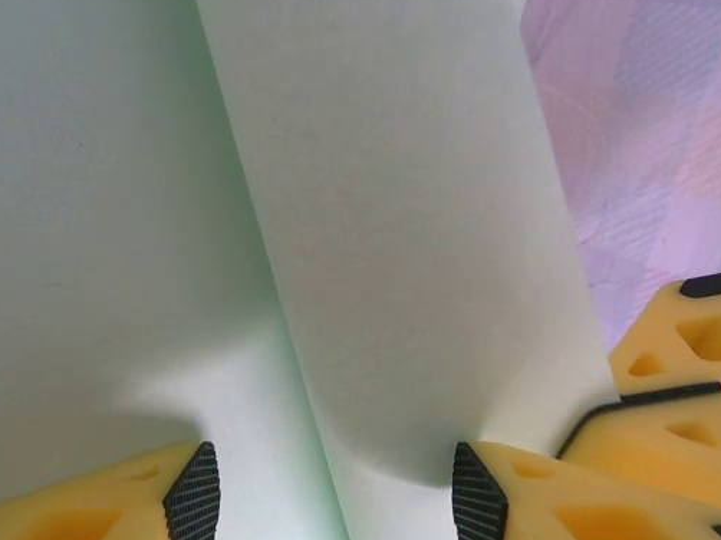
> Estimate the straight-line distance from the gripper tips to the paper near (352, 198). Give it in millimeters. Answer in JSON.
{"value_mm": 45}
